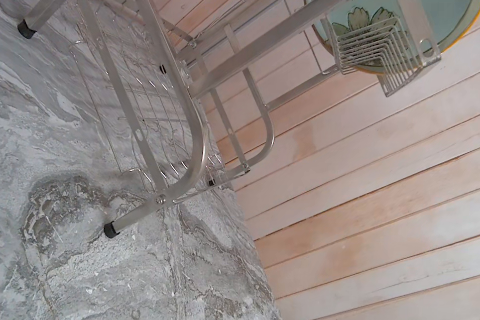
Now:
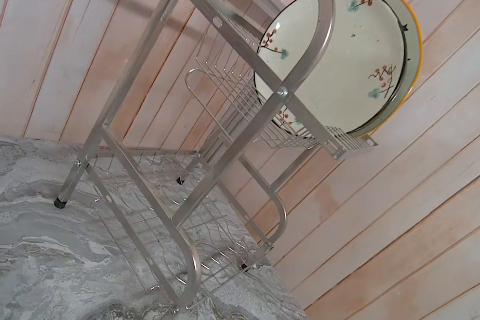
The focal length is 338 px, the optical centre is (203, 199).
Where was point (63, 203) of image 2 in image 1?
[30, 31]
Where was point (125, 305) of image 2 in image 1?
[92, 181]
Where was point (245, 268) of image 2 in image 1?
[212, 185]
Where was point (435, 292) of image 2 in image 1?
[376, 253]
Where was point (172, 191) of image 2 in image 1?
[153, 76]
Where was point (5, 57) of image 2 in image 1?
out of view
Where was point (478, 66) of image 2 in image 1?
out of view
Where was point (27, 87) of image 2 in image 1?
out of view
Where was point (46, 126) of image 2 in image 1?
out of view
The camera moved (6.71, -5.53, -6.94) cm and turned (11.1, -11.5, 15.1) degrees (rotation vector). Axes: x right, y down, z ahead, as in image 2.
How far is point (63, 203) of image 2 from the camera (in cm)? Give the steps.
In image 1: (30, 31)
Lens distortion: small, but non-square pixels can throw off triangulation
Depth by eye ~ 49.6 cm
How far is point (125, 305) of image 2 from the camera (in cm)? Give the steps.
In image 1: (92, 181)
Lens distortion: small, but non-square pixels can throw off triangulation
Depth by eye ~ 46.0 cm
